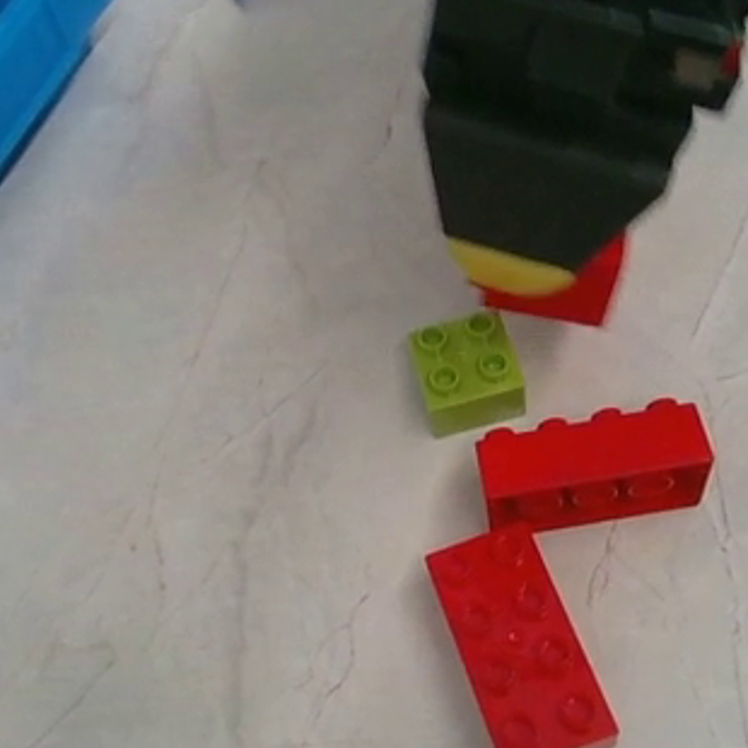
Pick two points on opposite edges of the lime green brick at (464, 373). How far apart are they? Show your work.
Physical size ≈ 3.3 cm
Edge pixels: (417, 387), (517, 358)
Apparent size = √((517 − 417)² + (387 − 358)²) = 104 px
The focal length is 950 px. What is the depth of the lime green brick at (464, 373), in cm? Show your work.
Depth = focal length × physical size ÷ apparent size = 950 × 3.3 ÷ 104 = 30.1 cm
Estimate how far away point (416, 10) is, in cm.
42.4
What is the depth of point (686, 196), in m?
0.34
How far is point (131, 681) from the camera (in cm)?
29.5
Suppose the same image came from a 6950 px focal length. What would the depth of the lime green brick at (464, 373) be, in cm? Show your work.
Depth = focal length × physical size ÷ apparent size = 6950 × 3.3 ÷ 104 = 220.5 cm
